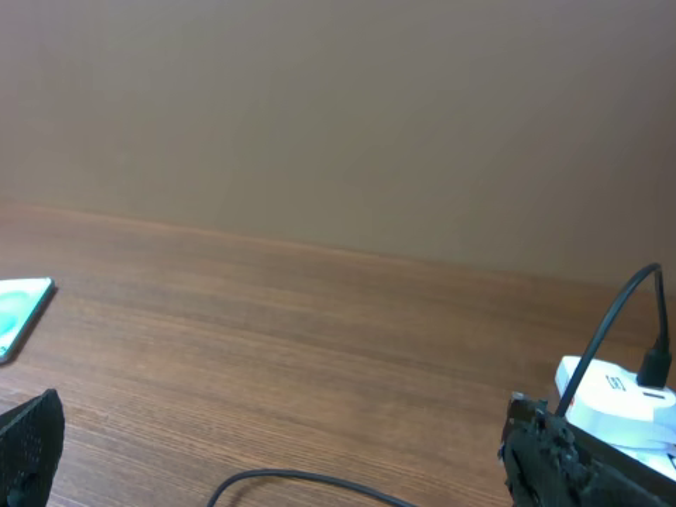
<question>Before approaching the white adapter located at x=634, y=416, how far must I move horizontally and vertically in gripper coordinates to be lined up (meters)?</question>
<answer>Right 0.221 meters and down 0.142 meters.</answer>
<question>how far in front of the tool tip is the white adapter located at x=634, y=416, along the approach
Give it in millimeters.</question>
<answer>~148 millimeters.</answer>
